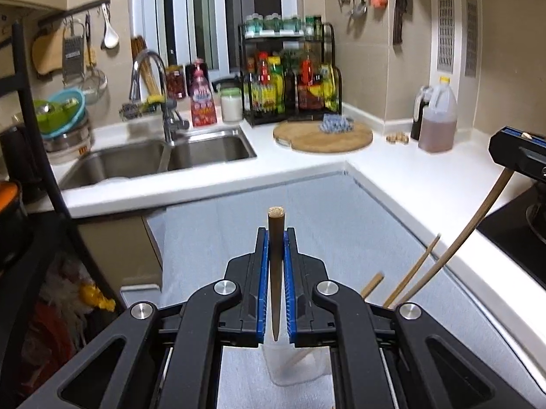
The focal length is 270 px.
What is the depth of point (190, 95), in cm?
109.5
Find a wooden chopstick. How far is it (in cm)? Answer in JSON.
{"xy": [420, 263], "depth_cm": 21.7}
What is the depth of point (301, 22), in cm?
99.1
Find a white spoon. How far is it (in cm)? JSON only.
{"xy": [110, 39], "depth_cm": 87.1}
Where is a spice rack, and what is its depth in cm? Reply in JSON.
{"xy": [321, 45], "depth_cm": 112.3}
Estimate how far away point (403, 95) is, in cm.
84.9
